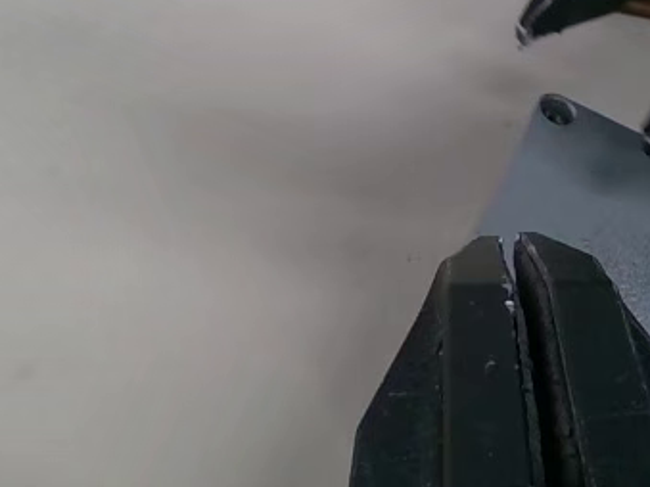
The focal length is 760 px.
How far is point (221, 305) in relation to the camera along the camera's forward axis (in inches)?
6.97

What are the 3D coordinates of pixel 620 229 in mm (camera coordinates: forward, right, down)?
(132, 54, -3)

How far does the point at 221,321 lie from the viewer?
17.5 cm

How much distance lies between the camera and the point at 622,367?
0.06m

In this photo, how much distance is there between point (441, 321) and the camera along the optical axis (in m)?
0.07

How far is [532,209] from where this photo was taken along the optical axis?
0.433 ft

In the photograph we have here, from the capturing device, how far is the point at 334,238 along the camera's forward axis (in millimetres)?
190

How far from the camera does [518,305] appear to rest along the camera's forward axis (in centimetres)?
7.6

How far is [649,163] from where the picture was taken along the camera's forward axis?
139mm

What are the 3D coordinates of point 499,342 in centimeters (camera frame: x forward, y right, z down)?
(6.9, 1.6, 0.9)

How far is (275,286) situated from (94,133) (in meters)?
0.06

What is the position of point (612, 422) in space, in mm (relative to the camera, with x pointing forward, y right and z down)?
(59, 23, 15)

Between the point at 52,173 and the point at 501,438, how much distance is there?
0.16 metres

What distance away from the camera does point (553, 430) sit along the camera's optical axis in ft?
0.20

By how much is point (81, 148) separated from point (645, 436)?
0.17 m
